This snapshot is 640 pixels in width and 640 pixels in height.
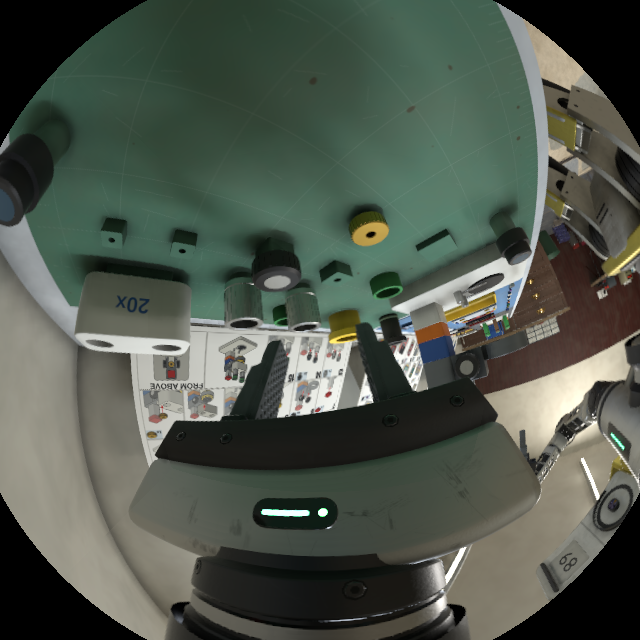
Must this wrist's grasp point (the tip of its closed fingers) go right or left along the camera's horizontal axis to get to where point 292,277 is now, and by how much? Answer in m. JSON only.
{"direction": "left", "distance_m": 0.019}

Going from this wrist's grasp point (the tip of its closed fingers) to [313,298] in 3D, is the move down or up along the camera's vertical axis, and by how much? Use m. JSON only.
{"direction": "up", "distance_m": 0.038}

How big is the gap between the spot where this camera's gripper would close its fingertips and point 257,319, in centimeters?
5.4

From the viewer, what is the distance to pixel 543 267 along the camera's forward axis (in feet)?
4.059

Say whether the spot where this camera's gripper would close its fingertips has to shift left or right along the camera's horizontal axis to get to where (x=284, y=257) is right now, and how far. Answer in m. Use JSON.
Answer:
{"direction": "left", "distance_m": 0.023}

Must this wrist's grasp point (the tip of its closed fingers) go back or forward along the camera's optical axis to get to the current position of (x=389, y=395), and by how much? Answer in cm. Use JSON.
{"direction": "back", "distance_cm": 7.4}

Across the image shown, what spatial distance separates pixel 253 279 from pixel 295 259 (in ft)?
0.101

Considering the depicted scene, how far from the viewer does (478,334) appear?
5.727 feet

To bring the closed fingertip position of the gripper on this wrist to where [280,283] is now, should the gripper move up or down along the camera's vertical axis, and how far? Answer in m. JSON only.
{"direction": "up", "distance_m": 0.042}

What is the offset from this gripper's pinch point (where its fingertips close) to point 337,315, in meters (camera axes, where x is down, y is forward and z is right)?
(-0.024, 0.168, 0.025)

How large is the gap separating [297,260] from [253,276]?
3.2cm

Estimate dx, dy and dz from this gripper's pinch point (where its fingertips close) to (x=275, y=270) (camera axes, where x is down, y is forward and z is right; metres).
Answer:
(-0.048, -0.020, -0.028)

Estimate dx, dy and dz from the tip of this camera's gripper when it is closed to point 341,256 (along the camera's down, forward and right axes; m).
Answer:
(-0.071, 0.030, 0.018)

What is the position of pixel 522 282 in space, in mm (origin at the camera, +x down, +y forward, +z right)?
(-86, 347, 466)

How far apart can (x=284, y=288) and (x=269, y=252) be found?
32 mm

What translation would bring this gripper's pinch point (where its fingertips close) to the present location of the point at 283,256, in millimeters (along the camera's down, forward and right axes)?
(-57, -17, -24)

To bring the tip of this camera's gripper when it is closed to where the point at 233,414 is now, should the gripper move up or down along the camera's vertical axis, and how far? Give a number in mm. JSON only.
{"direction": "down", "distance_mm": 25}

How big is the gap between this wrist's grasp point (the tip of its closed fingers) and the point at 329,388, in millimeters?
341

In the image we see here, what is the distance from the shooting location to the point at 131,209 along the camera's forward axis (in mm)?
81

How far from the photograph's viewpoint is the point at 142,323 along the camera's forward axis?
0.117 metres
